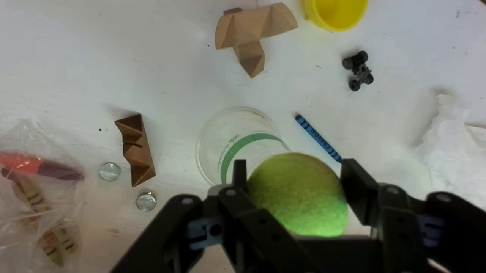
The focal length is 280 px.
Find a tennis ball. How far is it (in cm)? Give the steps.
Position in the image: (294, 184)
Endpoints: (261, 163), (345, 226)
Span in the image = √((345 − 261)² + (226 − 163)²) = 105 px
Physical span ≈ 5.5 cm
Distance = focal length × physical span ÷ span in the image = 280 × 5.5 ÷ 105 = 14.7 cm
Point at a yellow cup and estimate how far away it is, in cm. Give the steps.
Position in the image: (335, 14)
Endpoints: (306, 15), (362, 15)
Span in the image = 362 − 306 = 56 px
Physical span ≈ 5.2 cm
Distance = focal length × physical span ÷ span in the image = 280 × 5.2 ÷ 56 = 26.0 cm
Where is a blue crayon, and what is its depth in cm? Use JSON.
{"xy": [299, 118], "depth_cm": 30.1}
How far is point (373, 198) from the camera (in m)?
0.128
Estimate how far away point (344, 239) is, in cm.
9.6
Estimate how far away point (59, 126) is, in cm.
24.8
